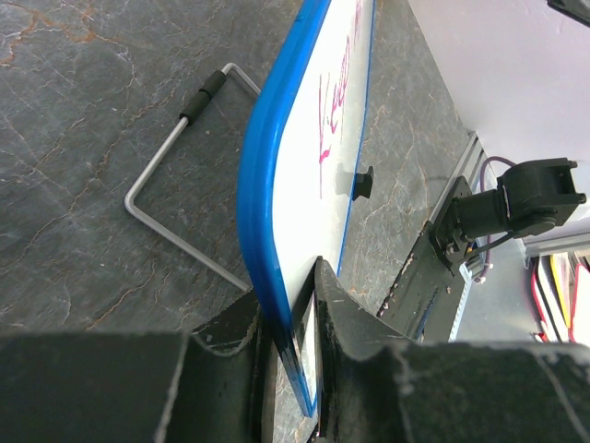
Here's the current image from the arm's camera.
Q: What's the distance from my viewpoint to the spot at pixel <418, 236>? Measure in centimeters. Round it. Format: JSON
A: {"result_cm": 45}
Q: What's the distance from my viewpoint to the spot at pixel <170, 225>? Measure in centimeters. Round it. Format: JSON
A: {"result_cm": 22}
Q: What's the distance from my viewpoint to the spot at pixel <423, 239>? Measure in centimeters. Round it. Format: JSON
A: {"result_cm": 46}
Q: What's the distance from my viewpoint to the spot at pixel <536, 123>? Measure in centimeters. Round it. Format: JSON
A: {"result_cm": 67}
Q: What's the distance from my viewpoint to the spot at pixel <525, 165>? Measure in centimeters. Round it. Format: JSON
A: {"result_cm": 45}
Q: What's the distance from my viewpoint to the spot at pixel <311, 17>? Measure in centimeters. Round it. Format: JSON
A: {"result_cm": 8}
